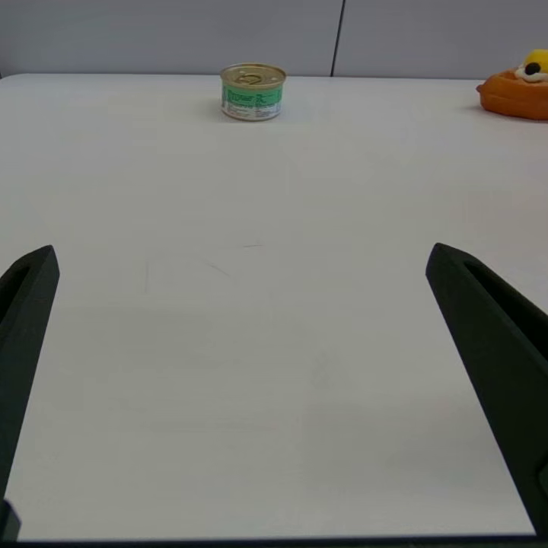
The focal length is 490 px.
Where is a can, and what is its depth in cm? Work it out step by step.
Location: (251, 78)
Opposite edges: (222, 92), (281, 92)
Size in pixels = 281 − 222 = 59 px
Real size ≈ 5.8 cm
Distance = focal length × real size ÷ size in pixels = 490 × 5.8 ÷ 59 = 48.2 cm
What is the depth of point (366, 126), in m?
0.481
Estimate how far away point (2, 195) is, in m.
0.380
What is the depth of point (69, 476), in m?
0.207
